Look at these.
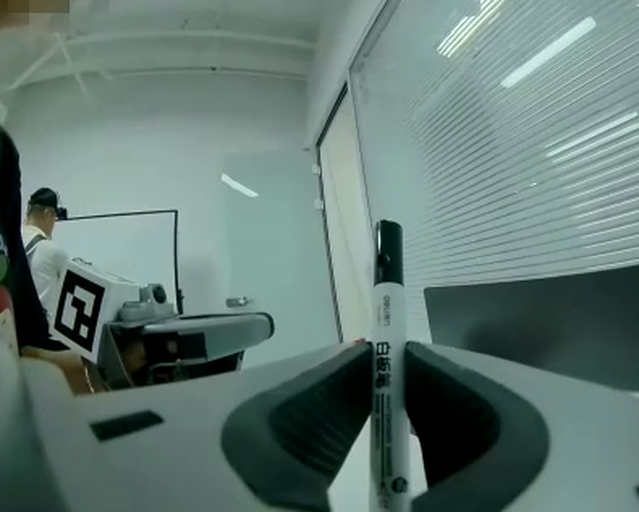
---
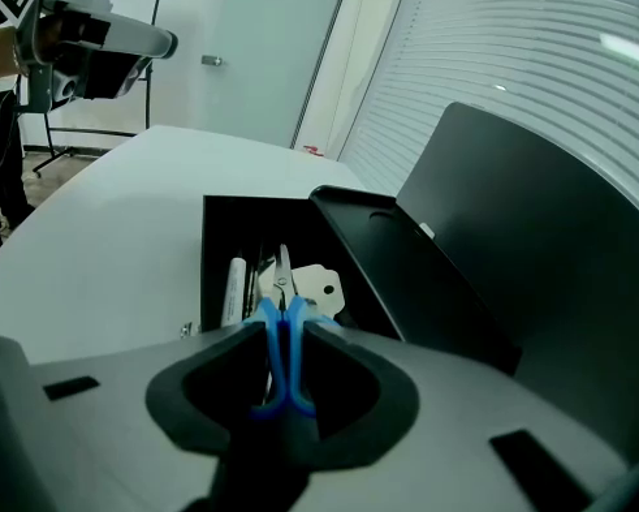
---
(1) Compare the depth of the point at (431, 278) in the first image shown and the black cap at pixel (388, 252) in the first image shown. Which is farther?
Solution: point at (431, 278) in the first image shown
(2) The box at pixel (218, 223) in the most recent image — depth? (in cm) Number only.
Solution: 17.5
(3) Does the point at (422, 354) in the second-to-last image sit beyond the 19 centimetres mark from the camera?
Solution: nope
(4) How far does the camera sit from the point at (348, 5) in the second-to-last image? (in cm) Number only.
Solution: 120.5
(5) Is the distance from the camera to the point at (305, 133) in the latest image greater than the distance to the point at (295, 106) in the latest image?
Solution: yep
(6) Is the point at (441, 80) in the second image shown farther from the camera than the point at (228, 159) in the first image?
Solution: nope
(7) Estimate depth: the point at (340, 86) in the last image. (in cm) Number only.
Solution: 127.6
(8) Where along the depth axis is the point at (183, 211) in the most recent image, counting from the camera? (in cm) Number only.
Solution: 20.5
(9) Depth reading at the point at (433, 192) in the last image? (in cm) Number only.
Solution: 30.3
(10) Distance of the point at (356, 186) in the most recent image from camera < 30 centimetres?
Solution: nope
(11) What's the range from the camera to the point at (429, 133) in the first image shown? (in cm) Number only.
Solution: 70.4
